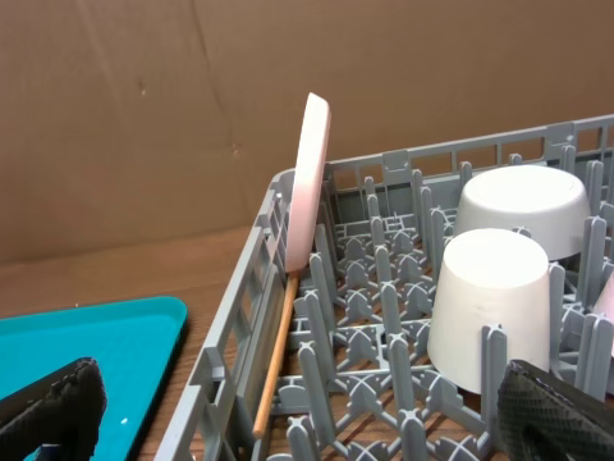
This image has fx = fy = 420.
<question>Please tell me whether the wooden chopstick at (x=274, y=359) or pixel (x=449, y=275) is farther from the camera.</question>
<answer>The wooden chopstick at (x=274, y=359).</answer>
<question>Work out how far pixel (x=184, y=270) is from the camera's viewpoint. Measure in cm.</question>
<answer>About 55.5cm.</answer>
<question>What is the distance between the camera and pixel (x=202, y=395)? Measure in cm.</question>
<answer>About 21.6cm.</answer>
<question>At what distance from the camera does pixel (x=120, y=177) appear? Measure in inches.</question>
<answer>About 24.5in.</answer>
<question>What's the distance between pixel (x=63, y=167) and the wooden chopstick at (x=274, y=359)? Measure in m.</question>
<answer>About 0.499m.</answer>
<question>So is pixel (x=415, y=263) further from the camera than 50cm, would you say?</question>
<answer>No.</answer>
